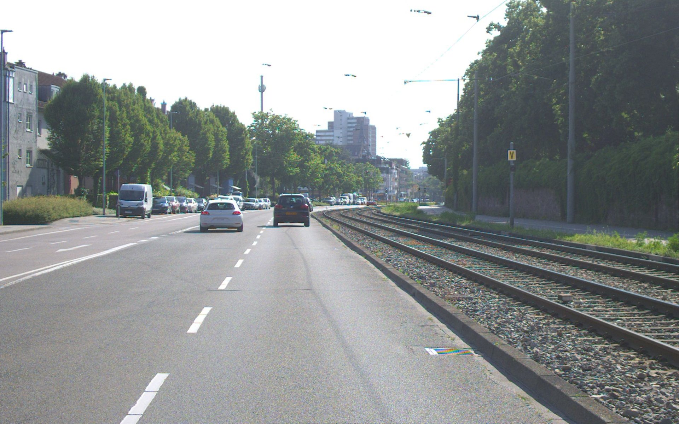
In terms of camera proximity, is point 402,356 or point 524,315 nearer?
point 402,356

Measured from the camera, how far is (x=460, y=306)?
15.6 meters

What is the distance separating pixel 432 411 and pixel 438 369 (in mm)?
2285

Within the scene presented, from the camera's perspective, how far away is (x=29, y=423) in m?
8.04

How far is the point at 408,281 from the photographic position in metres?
21.3

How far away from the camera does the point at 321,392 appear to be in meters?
9.46

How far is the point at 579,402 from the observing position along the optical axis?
8532mm

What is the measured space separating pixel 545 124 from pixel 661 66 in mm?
22185

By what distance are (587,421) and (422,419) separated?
1.12 m

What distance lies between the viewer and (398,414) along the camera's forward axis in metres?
8.61

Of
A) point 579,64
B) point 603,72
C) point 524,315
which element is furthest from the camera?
point 603,72

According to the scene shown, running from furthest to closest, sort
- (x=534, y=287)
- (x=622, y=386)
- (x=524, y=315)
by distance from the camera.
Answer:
(x=534, y=287)
(x=524, y=315)
(x=622, y=386)

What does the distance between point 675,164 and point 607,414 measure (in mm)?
37165

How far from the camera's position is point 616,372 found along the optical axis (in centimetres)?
1008

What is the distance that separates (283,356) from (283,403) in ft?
8.55

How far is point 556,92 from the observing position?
6836 cm

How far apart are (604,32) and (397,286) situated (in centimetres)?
4106

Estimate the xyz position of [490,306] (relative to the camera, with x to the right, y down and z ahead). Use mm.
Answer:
(2068, 1320, 16321)

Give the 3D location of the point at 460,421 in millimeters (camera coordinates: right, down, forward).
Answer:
(843, 1456, 8303)

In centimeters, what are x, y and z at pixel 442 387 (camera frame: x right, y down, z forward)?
(85, 144, 977)

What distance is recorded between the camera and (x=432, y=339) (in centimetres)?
1306

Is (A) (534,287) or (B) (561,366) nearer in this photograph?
(B) (561,366)

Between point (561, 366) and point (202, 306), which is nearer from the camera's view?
point (561, 366)
